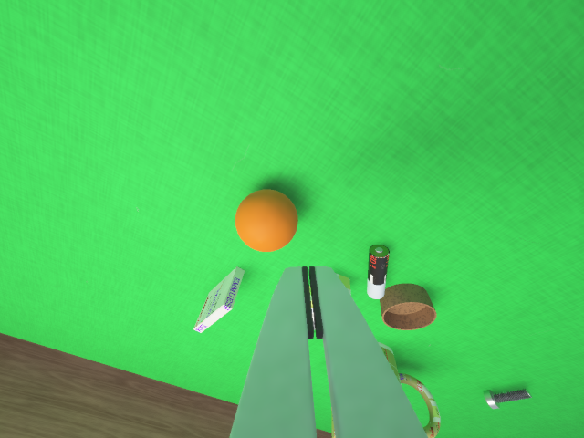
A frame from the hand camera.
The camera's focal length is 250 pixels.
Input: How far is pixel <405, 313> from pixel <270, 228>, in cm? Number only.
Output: 16.9
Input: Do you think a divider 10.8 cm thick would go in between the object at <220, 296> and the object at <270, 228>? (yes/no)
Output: No
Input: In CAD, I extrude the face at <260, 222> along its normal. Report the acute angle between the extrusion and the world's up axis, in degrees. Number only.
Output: 36
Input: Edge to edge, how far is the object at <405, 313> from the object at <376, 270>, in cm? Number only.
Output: 0.5
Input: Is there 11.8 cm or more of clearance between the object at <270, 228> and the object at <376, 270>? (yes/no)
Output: No
